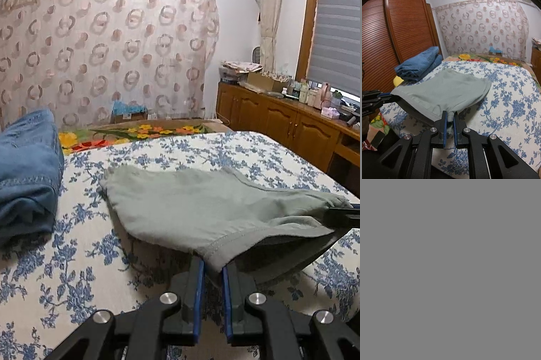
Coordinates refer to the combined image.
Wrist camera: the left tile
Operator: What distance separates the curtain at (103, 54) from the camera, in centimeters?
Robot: 169.4cm.
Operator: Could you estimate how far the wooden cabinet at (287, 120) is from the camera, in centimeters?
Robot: 148.8cm.
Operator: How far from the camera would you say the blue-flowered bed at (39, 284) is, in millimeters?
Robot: 185mm.
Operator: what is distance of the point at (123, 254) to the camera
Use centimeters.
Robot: 23.2cm.
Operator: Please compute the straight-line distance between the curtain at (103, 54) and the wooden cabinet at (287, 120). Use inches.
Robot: 67.9in.
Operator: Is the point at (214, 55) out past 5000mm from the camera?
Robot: No.
